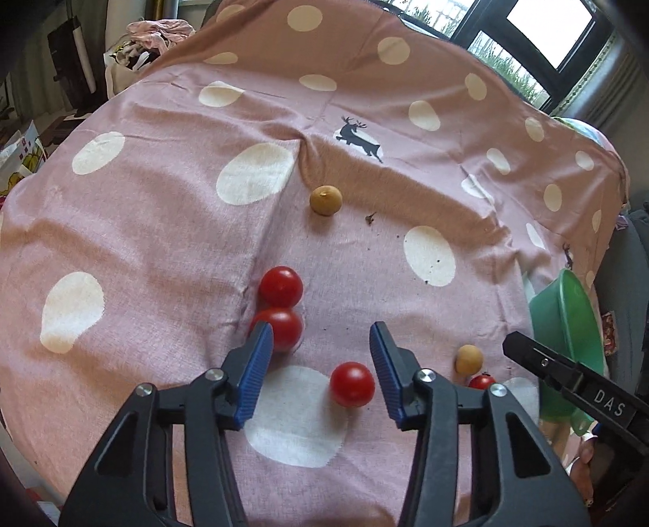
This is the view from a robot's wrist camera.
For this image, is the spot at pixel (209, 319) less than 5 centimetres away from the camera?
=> no
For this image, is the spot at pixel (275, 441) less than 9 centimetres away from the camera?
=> no
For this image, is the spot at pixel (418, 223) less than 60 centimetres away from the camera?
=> yes
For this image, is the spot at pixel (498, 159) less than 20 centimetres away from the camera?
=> no
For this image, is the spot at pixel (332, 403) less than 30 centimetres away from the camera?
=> yes
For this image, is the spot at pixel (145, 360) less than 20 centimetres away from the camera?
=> yes
